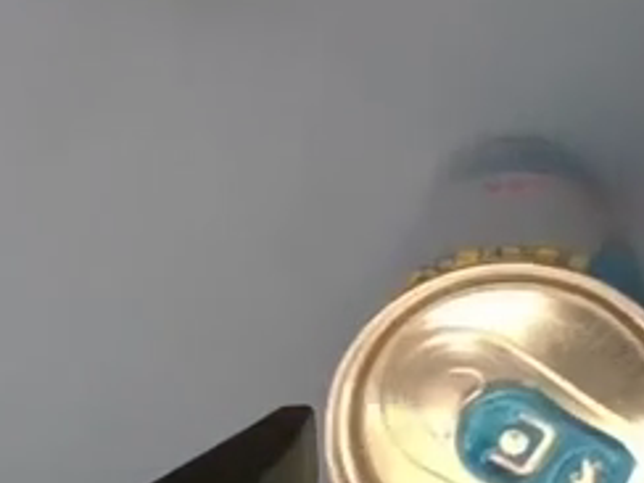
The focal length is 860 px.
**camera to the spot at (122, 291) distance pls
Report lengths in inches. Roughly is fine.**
The camera is 10 inches from the spot at (122, 291).

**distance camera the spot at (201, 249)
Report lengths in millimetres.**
The spot at (201, 249) sits about 257 millimetres away.

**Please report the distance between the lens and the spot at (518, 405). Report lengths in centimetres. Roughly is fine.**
11 centimetres or so.

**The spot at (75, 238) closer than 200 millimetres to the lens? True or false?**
false

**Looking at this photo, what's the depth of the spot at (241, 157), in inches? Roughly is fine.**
Roughly 10 inches from the viewpoint.

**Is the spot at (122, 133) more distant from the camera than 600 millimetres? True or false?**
false

